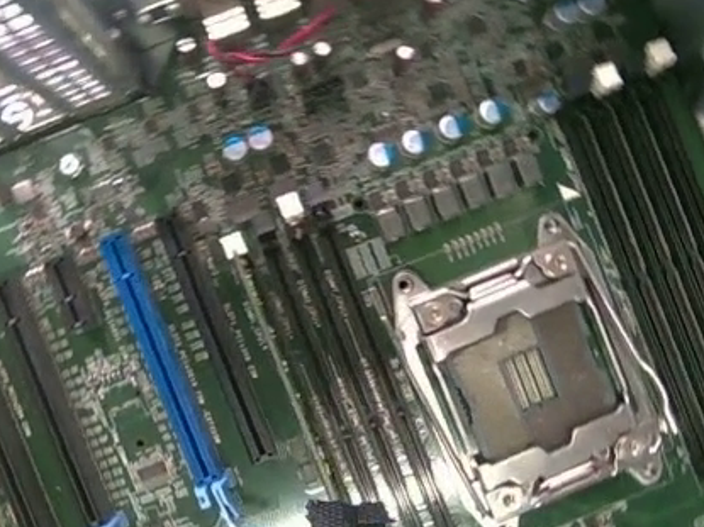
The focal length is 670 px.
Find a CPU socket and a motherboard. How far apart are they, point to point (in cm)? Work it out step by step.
CPU socket: at (530, 371), depth ≈ 23.7 cm
Motherboard: at (416, 265), depth ≈ 23.8 cm
Difference across the image ≈ 5.6 cm
Depth difference = 23.8 − 23.7 = 0.1 cm
Distance = √(difference across the image² + depth difference²) = √(5.6² + 0.1²) = 5.6 cm
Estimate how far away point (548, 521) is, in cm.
23.9
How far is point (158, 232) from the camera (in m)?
0.227
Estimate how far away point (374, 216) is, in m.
0.237
